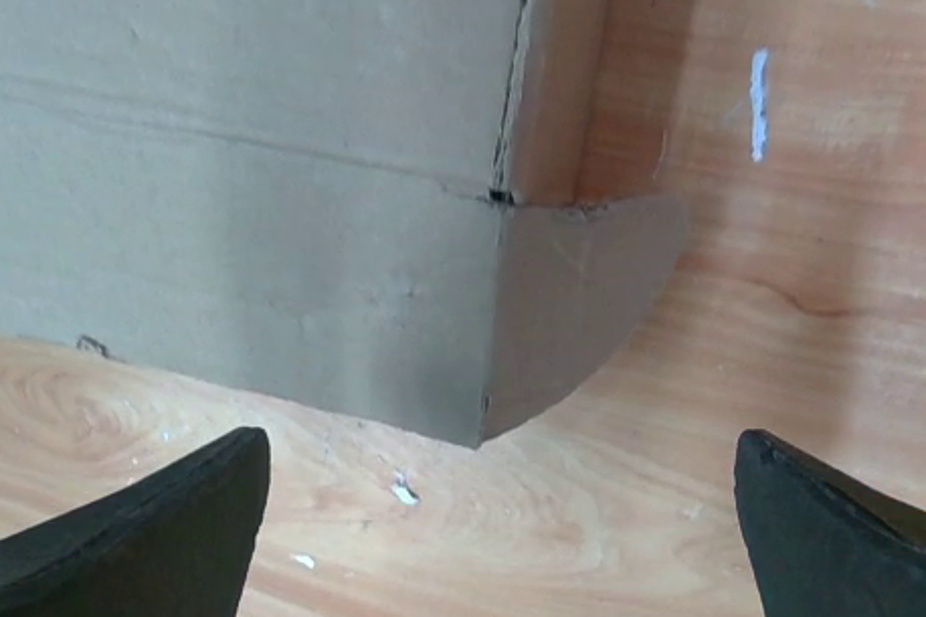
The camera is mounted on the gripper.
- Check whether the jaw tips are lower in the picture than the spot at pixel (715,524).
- no
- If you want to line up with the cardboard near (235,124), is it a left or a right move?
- left
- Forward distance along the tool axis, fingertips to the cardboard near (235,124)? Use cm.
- approximately 5.6 cm
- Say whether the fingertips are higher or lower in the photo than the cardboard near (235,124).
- lower
